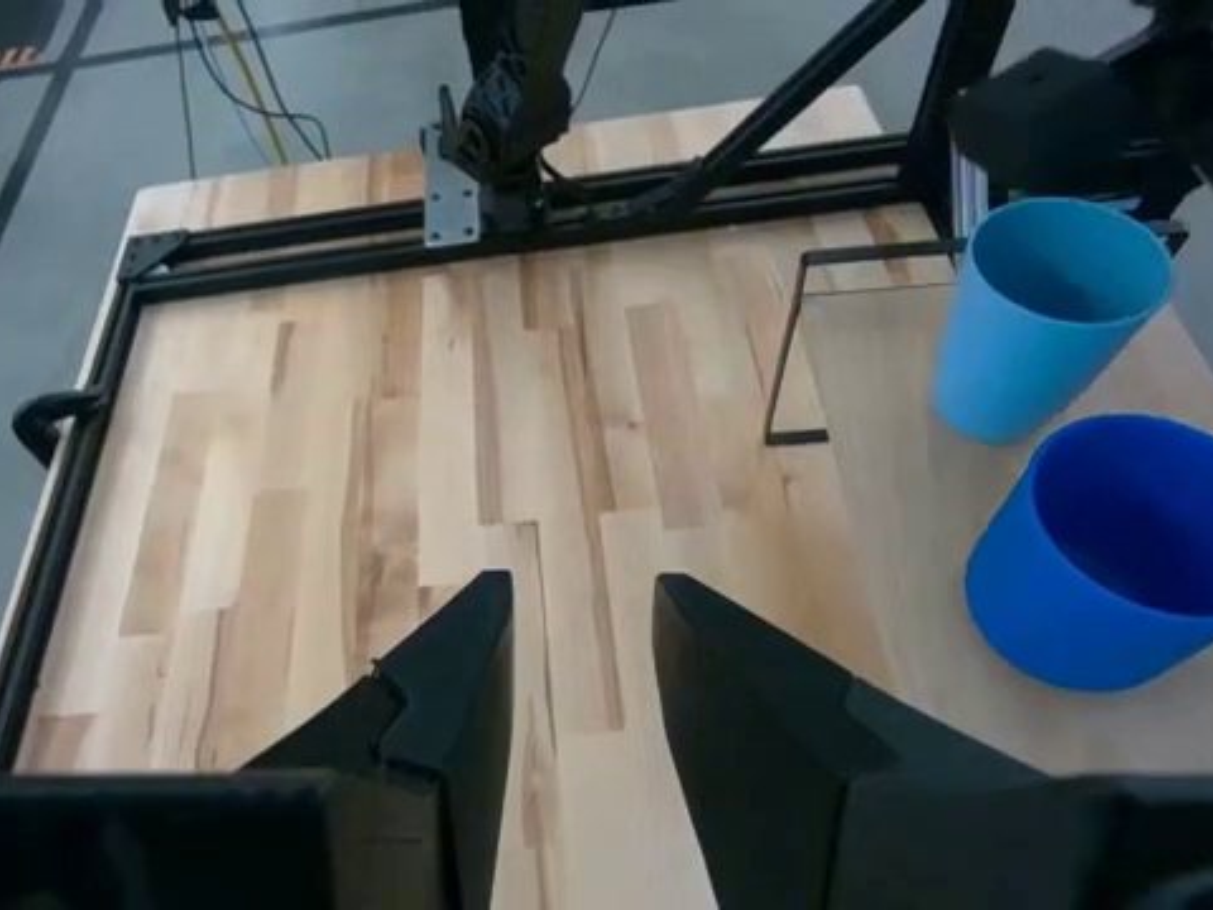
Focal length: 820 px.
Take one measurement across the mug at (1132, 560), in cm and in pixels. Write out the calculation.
Physical size ≈ 9.7 cm
Edges: (1082, 421), (1171, 668)
Size in pixels = sqrt((1171 - 1082)^2 + (668 - 421)^2) = 263 px
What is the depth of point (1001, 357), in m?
0.366
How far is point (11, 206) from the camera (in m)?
2.576
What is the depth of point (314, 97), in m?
2.592
